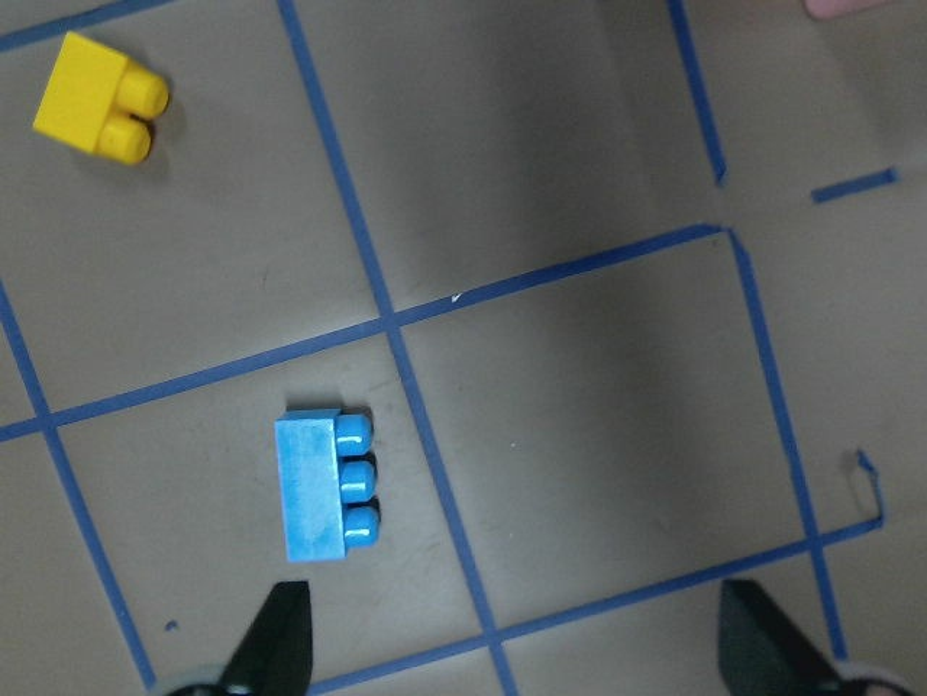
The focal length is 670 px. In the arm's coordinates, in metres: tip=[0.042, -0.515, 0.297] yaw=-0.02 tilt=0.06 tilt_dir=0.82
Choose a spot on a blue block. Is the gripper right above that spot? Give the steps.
Blue block: at (323, 486)
Spot straight below the gripper: (472, 404)
Gap right in the image ≈ -0.097 m
Gap up in the image ≈ -0.046 m
Image right, in the arm's axes = (cos(yaw), sin(yaw)) = (cos(-0.02), sin(-0.02)) = (1.000, -0.020)
Image up, in the arm's axes = (-sin(yaw), cos(yaw)) = (0.020, 1.000)
Move = gap right · image right + gap up · image up = -0.097 · (1.000, -0.020) + (-0.046) · (0.020, 1.000) = (-0.098, -0.044) m
New position = tip + move = (0.042, -0.515) + (-0.098, -0.044) = (-0.056, -0.559) m
Length of the move = √((-0.098)² + (-0.044)²) = 0.107 m
Lined up (within 0.02 m)? 0.107 ≥ 0.02, so no
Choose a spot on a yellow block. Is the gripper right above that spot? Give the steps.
Yellow block: at (97, 93)
Spot straight below the gripper: (472, 404)
Gap right in the image ≈ -0.219 m
Gap up in the image ≈ 0.199 m
Image right, in the arm's axes = (cos(yaw), sin(yaw)) = (cos(-0.02), sin(-0.02)) = (1.000, -0.020)
Image up, in the arm's axes = (-sin(yaw), cos(yaw)) = (0.020, 1.000)
Move = gap right · image right + gap up · image up = -0.219 · (1.000, -0.020) + 0.199 · (0.020, 1.000) = (-0.215, 0.203) m
New position = tip + move = (0.042, -0.515) + (-0.215, 0.203) = (-0.173, -0.312) m
Length of the move = √((-0.215)² + 0.203²) = 0.296 m
Lined up (within 0.02 m)? 0.296 ≥ 0.02, so no
